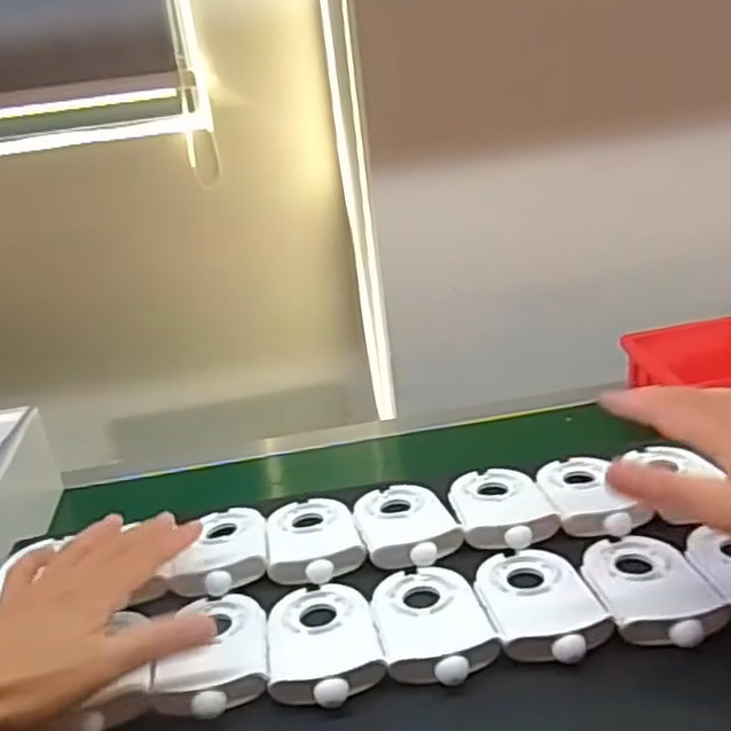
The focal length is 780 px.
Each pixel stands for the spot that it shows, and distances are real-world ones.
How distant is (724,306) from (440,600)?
3.875 feet

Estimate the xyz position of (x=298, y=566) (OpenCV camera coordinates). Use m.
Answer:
(-0.040, 0.120, 0.467)

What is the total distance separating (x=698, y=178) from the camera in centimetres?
135.4

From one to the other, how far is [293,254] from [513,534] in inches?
53.17

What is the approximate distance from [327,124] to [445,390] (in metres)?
0.610

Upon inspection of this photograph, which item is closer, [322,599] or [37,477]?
[322,599]

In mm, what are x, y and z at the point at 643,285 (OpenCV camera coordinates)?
(507, -145, 1427)

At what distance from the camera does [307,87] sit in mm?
1546

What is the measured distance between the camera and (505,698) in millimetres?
373

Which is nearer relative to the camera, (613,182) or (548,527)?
(548,527)

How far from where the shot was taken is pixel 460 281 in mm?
1380

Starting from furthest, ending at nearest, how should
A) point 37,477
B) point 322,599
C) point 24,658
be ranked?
point 37,477 → point 322,599 → point 24,658

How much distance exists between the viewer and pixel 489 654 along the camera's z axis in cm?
39.2

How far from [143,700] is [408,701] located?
5.10 inches

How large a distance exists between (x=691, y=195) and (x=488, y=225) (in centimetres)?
35.7

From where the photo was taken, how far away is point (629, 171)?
4.488 ft

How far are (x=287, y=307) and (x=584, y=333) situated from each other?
701 millimetres

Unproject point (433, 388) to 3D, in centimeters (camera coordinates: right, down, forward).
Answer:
(12.0, 4.1, 138.2)

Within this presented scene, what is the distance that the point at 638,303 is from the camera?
1440 mm

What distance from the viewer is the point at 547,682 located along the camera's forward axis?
0.379 meters

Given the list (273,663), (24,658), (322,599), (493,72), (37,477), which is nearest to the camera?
(24,658)

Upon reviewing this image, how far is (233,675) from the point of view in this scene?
0.392 meters

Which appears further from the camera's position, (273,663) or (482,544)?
(482,544)
